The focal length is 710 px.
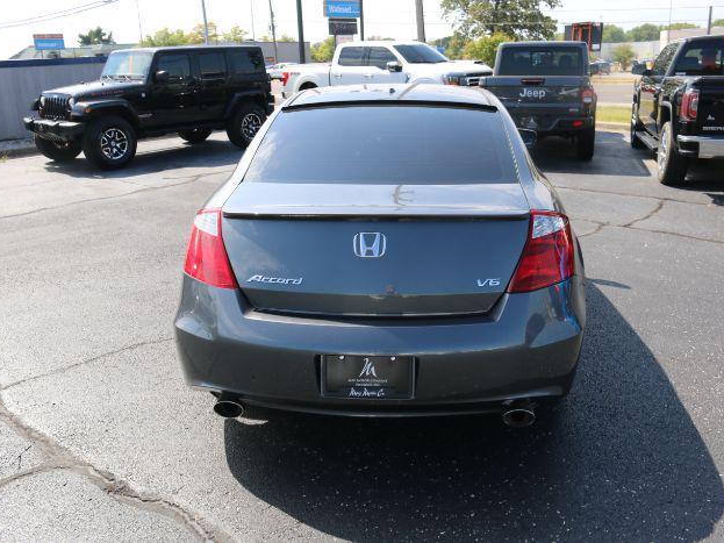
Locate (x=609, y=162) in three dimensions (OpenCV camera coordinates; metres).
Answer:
(4.09, -1.81, 11.73)

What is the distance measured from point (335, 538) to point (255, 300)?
0.99 m

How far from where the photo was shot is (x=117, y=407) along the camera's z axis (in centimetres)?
387

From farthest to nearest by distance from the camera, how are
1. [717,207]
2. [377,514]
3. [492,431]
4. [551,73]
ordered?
[551,73], [717,207], [492,431], [377,514]

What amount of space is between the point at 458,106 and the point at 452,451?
187 centimetres

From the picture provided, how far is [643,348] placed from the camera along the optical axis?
176 inches

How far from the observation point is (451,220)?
9.52ft

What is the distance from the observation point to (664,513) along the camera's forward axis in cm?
283

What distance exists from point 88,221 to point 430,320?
6757 mm

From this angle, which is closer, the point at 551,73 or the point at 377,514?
the point at 377,514

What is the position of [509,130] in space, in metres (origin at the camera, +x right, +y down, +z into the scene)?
(0.78, -0.75, 3.77)

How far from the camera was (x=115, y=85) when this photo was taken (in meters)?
12.6

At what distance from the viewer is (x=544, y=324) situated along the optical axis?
9.41 feet

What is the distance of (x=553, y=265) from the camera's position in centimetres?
294

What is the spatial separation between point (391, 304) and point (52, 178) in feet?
34.4

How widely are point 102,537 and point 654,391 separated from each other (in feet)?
9.35

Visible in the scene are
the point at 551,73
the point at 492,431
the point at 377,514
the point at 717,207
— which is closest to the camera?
the point at 377,514

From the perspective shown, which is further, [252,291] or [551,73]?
[551,73]

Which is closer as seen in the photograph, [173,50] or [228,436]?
[228,436]

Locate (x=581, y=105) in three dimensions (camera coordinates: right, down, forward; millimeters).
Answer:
(3401, -2573, 10990)

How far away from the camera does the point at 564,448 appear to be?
333 cm

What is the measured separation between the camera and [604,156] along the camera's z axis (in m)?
12.3

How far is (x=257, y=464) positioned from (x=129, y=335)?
2.01 m
